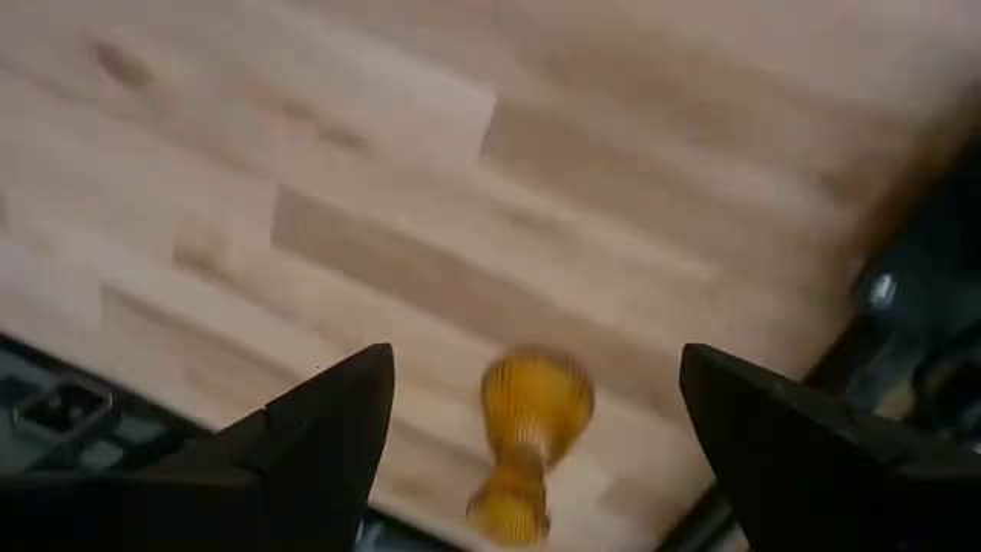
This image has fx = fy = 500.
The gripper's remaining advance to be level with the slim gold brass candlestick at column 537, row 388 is 15.7 cm.
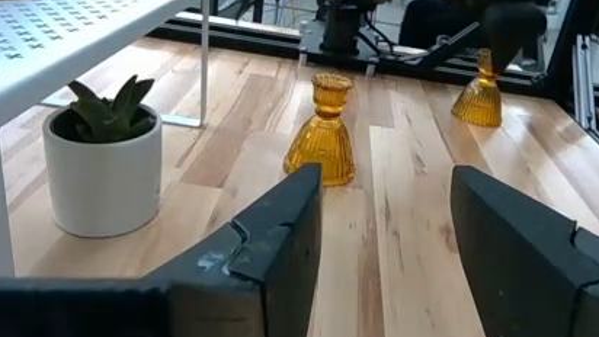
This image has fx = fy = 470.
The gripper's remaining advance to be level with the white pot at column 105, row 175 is 18.5 cm.
